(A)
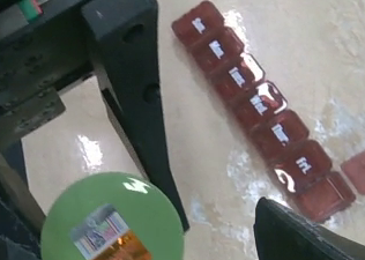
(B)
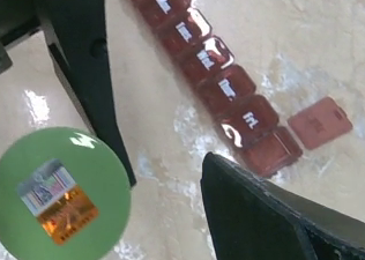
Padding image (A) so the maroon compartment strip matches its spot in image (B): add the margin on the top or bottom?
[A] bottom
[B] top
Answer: A
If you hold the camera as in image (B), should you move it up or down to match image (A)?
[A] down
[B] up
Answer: B
